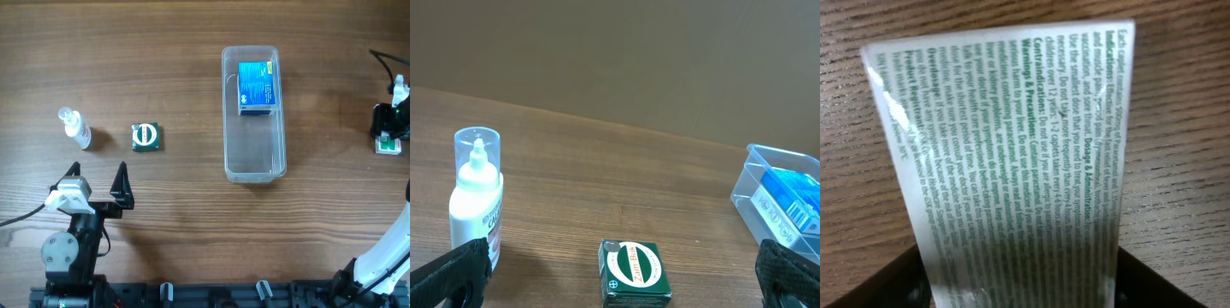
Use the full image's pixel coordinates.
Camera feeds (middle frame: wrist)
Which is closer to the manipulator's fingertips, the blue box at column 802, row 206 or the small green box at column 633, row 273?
small green box
